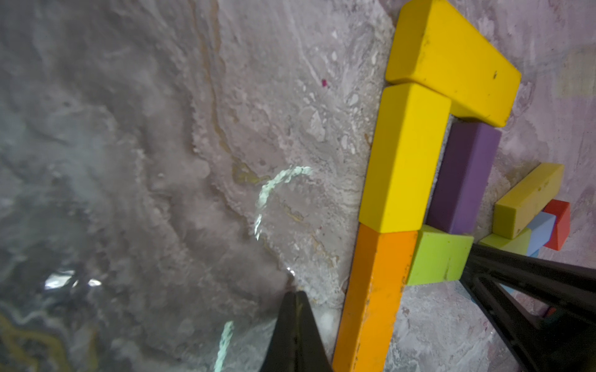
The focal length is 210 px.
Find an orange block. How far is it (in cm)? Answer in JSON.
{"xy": [383, 253], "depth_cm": 9.8}
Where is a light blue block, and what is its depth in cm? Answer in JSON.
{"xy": [541, 225], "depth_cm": 19.9}
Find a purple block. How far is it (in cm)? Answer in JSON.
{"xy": [472, 142], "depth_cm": 11.5}
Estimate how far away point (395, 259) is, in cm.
10.3
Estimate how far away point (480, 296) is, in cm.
14.0
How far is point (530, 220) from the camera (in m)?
0.182
